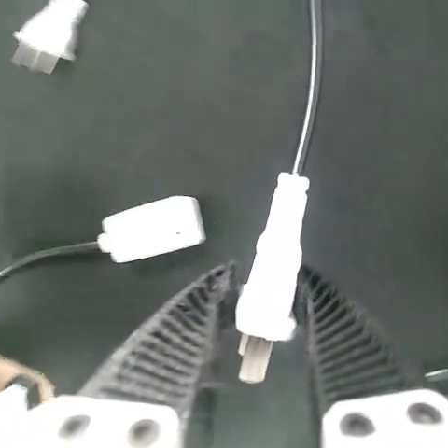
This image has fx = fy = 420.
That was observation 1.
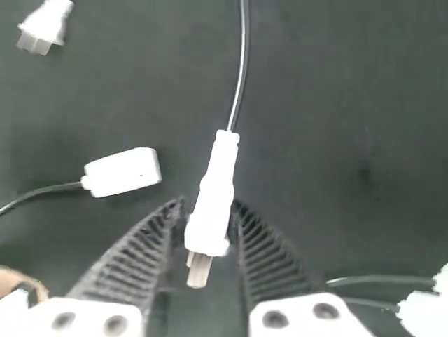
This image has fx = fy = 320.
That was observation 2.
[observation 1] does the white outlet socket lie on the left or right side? Left.
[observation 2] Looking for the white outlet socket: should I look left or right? Left.
